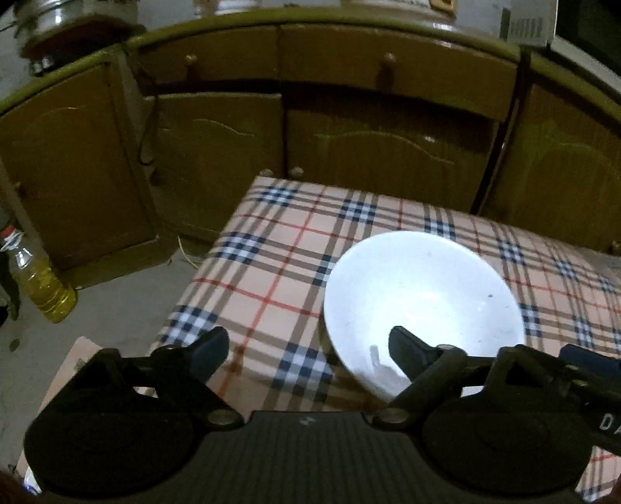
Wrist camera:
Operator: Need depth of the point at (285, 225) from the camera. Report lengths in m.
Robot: 0.315 meters
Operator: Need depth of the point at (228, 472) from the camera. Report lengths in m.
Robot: 0.042 meters
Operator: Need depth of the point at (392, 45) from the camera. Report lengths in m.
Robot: 0.316 meters
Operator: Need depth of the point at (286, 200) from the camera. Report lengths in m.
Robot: 0.348 meters
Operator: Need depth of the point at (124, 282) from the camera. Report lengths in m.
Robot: 0.824 meters
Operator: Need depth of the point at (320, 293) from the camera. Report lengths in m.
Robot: 0.254 meters
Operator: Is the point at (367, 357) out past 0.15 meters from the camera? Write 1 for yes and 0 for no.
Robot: 1
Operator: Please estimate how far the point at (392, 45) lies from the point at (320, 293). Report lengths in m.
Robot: 0.364 meters
